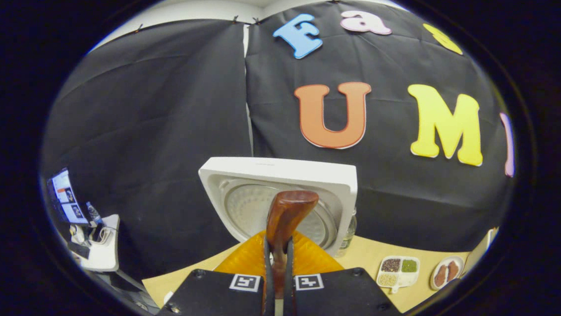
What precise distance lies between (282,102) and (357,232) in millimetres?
713

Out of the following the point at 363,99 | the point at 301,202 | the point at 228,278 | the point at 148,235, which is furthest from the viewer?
the point at 148,235

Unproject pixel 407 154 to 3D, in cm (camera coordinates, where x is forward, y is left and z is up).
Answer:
(43.0, -44.2, 2.6)

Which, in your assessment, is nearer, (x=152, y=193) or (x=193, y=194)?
(x=152, y=193)

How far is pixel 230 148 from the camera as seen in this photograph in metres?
0.85

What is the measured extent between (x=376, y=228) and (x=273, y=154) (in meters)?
0.60

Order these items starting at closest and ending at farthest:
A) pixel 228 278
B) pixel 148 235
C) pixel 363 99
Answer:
pixel 228 278
pixel 363 99
pixel 148 235

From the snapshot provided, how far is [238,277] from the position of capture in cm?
5.8

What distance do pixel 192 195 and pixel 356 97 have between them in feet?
3.37

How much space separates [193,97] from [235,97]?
10.95 inches

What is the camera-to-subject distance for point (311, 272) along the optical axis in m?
0.07

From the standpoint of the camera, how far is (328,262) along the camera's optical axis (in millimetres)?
80

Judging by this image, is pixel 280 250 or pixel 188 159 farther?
pixel 188 159

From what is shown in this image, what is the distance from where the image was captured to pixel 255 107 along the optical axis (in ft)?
2.46

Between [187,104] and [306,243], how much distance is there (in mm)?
981

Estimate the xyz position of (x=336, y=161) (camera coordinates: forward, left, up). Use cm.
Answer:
(58.7, -21.3, -1.5)

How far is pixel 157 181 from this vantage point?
27.45 inches

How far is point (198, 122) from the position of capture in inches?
32.89

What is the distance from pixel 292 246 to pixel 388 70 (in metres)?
0.67

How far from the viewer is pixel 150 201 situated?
0.65 m

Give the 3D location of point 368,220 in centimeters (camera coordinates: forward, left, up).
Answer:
(53.2, -36.3, -27.9)

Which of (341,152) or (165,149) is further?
(165,149)

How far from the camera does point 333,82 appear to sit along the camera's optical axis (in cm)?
53.1
